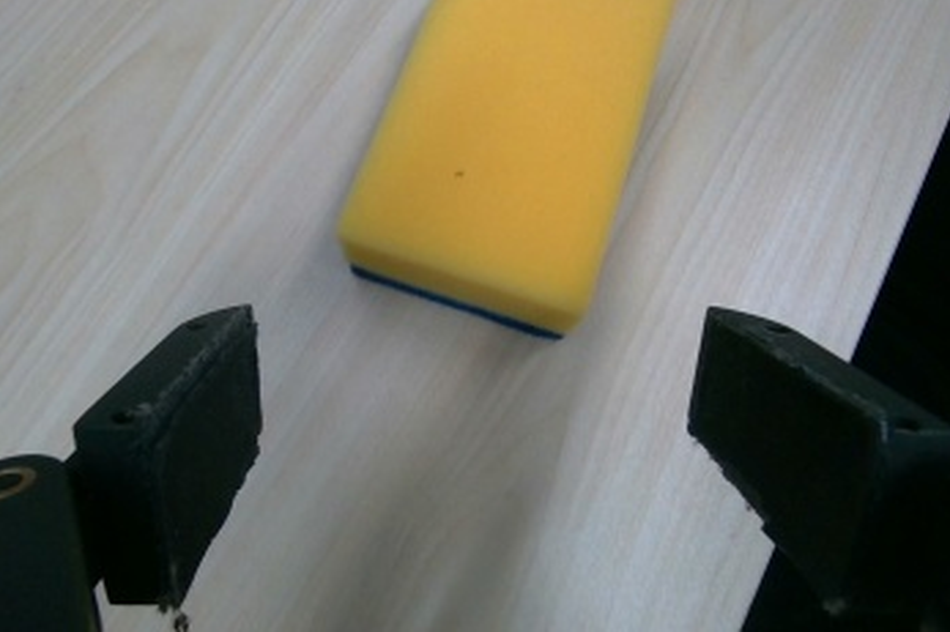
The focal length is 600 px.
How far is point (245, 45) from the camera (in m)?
0.213
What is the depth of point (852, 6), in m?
0.210
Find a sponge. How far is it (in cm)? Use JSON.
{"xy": [516, 140], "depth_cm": 16.2}
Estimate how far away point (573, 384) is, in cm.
17.9
